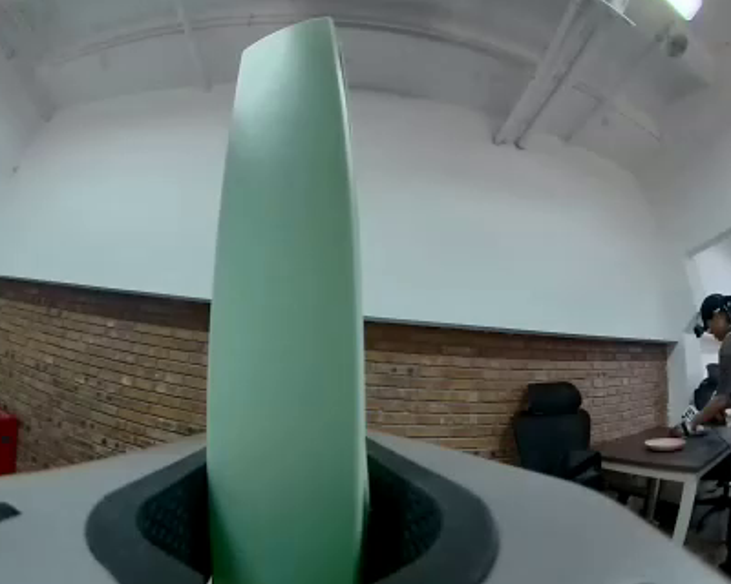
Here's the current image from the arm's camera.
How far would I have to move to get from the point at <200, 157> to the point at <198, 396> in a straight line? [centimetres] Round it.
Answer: 134 centimetres
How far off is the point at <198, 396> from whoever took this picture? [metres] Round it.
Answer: 1.09 metres
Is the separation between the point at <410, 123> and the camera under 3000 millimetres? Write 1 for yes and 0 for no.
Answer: 1
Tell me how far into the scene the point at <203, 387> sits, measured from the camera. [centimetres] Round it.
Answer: 111 centimetres
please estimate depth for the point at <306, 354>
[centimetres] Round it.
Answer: 8 centimetres
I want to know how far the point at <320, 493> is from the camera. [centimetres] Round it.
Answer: 7 centimetres
